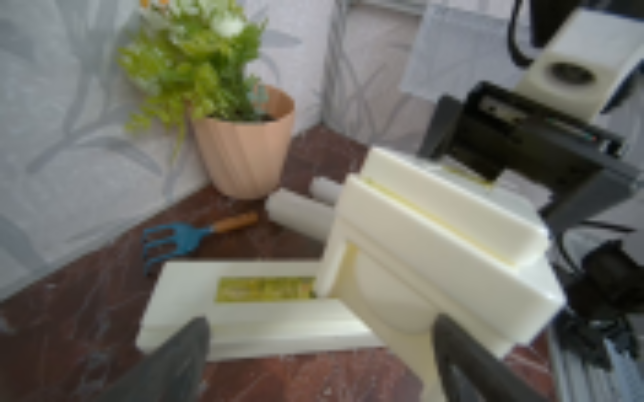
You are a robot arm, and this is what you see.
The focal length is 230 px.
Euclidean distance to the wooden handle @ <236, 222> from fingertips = 37cm
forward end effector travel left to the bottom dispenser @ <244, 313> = 11cm
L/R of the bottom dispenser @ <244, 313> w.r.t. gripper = left
